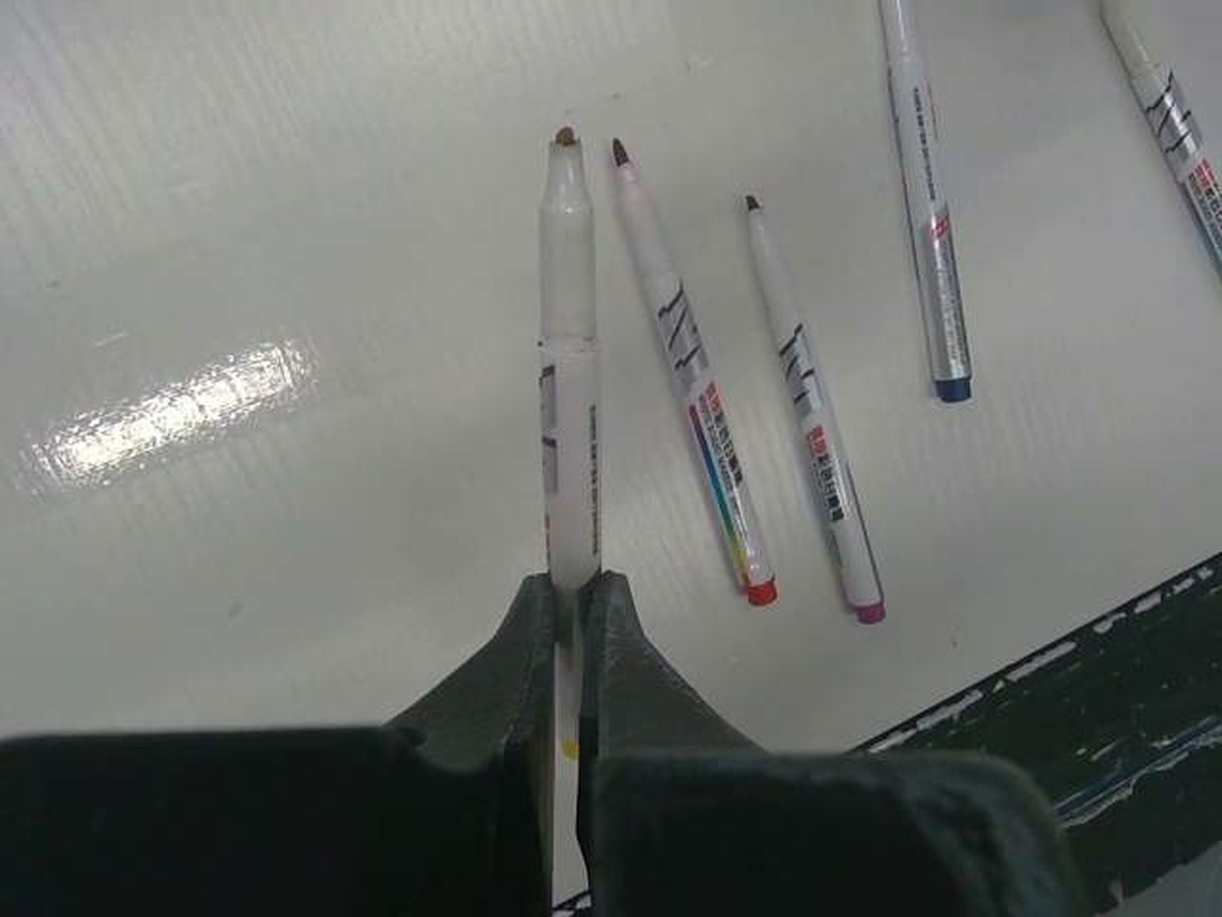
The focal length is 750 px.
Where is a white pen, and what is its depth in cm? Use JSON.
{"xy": [812, 409], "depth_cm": 21.3}
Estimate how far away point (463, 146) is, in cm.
18.4
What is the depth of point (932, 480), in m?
0.23
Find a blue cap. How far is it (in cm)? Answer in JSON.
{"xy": [957, 390], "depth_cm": 22.3}
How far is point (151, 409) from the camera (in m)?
0.18
